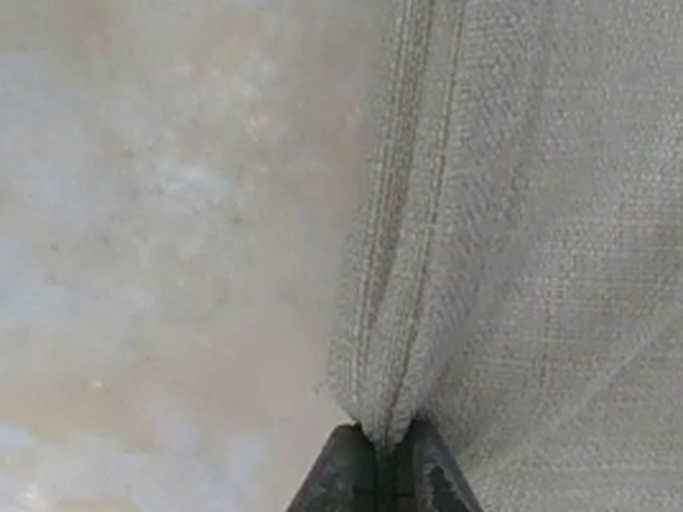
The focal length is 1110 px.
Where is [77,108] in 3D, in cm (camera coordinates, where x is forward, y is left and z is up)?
(17.5, 4.1, 2.3)

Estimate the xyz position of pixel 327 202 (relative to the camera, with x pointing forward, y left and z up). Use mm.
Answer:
(177, 2, 8)

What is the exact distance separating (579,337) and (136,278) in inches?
2.90

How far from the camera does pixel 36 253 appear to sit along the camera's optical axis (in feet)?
0.606

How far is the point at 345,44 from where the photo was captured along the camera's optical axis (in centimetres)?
16.8

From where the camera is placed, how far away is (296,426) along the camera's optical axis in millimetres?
192

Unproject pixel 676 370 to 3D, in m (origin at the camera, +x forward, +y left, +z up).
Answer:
(0.182, -0.057, -0.019)

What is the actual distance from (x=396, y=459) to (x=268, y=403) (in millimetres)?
67

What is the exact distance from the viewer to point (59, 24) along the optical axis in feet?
0.561

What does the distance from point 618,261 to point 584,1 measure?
0.041 metres

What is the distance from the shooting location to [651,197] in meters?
0.169

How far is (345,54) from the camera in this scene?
169 mm

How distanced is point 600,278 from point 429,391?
3.4 cm

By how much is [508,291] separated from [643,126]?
0.110 feet

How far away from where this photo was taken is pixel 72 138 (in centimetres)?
17.7

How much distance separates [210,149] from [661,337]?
0.261ft

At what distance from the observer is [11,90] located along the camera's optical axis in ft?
0.575

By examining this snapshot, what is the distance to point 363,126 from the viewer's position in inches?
6.78
